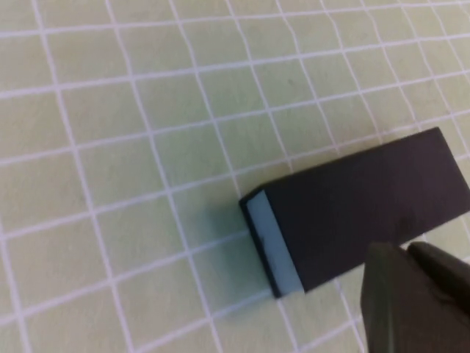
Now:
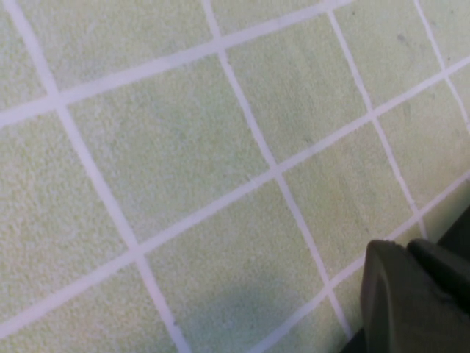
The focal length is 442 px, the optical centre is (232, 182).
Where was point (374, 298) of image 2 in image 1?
on the gripper
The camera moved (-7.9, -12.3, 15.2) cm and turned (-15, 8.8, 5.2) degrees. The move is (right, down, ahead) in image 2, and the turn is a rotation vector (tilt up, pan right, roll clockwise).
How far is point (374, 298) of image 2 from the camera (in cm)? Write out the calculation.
In image 1: it moves with the camera, so can't triangulate
Depth ≈ 10.4 cm
